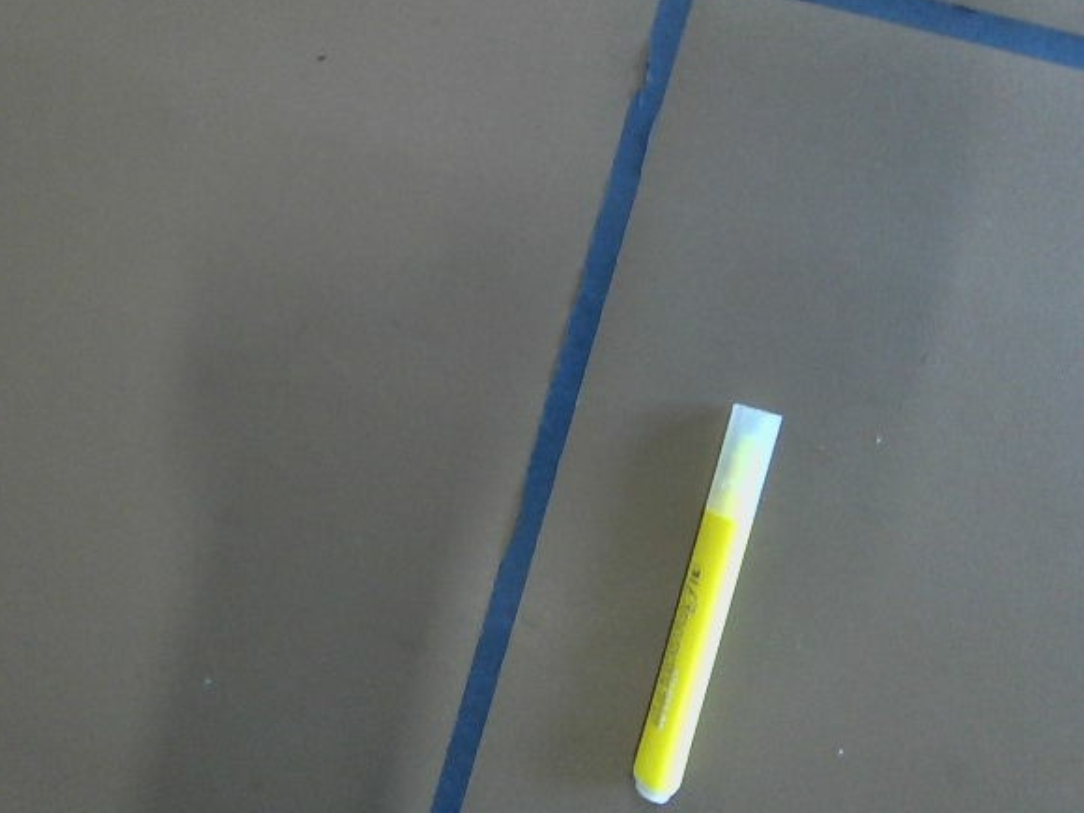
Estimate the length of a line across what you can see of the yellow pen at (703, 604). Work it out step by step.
Real size ≈ 1.6 cm
Edge pixels: (679, 598), (727, 611)
Apparent size = √((727 − 679)² + (611 − 598)²) = 50 px
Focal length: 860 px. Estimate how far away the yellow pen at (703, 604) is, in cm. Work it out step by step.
Depth = focal length × real size ÷ apparent size = 860 × 1.6 ÷ 50 = 27.5 cm
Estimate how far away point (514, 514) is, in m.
0.293
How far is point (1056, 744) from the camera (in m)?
0.281
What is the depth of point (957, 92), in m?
0.274
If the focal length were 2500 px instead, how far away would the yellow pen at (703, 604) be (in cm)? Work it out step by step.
Depth = focal length × real size ÷ apparent size = 2500 × 1.6 ÷ 50 = 80.0 cm
